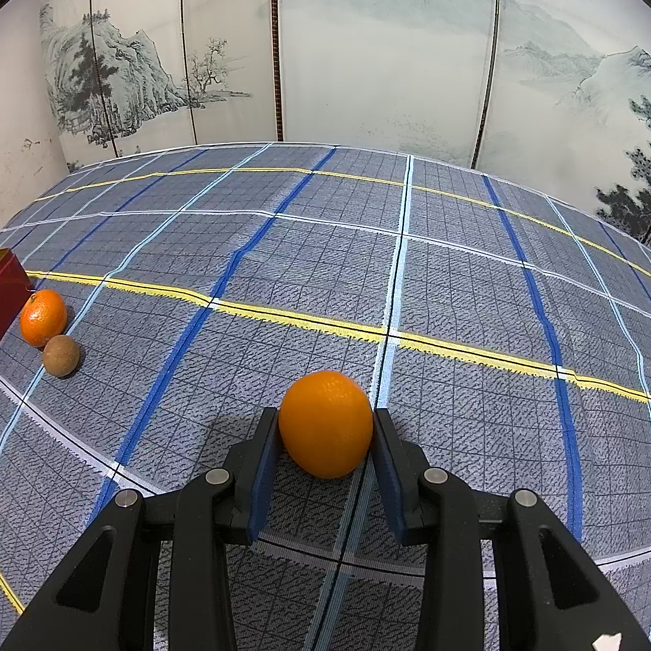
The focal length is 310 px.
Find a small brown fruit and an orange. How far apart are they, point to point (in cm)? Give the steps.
Small brown fruit: at (62, 352), depth: about 12.9 cm
Orange: at (325, 411), depth: about 9.9 cm
Offset across the image: about 14.9 cm
Depth offset = 12.9 - 9.9 = 3.0 cm
Distance = sqrt(offset across the image^2 + depth offset^2) = sqrt(14.9^2 + 3.0^2) = 15.2 cm
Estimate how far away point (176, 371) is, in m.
0.144
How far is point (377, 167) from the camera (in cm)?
32.1
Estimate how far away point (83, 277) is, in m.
0.198
